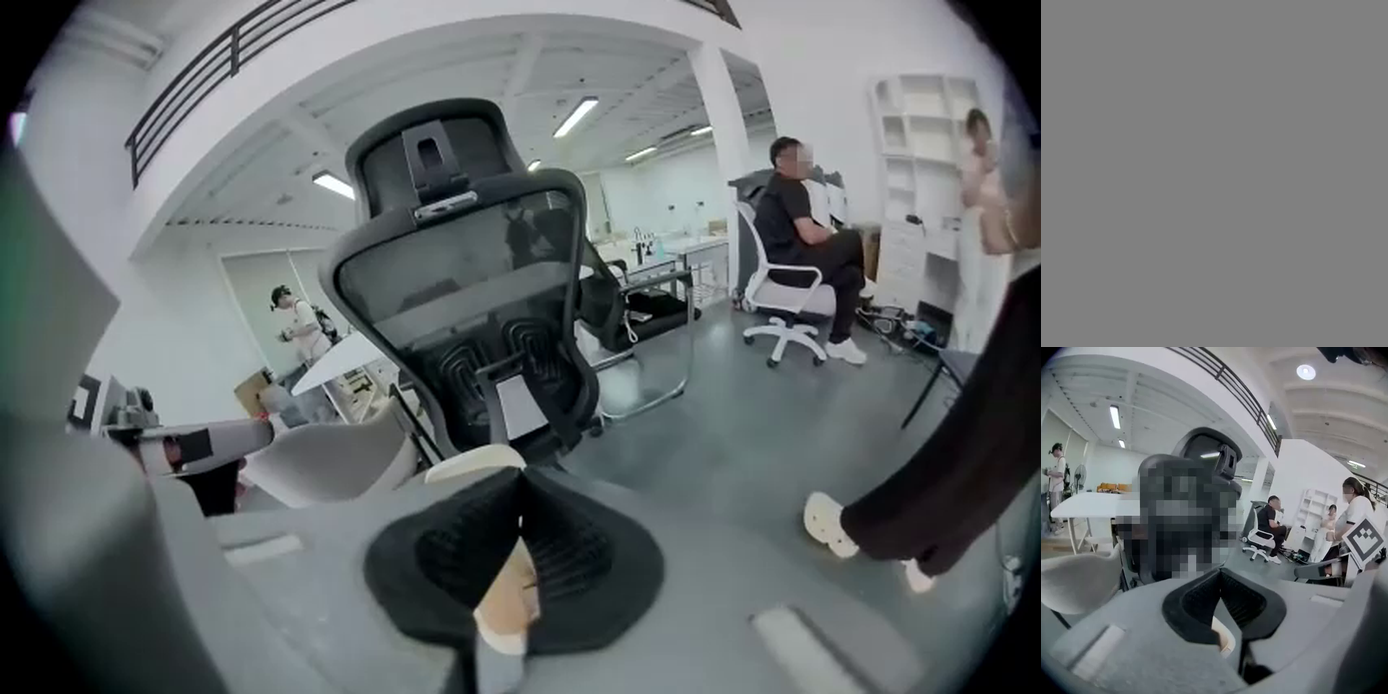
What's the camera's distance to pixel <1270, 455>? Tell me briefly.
Close to 2.58 meters.
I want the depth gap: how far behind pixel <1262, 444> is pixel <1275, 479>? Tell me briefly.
Approximately 0.88 meters.
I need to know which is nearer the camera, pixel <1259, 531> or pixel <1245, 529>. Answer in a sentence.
Pretty sure it's pixel <1259, 531>.
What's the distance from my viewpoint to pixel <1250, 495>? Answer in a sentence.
I'd estimate 2.84 meters.
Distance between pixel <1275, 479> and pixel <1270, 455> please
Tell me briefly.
About 0.83 meters.
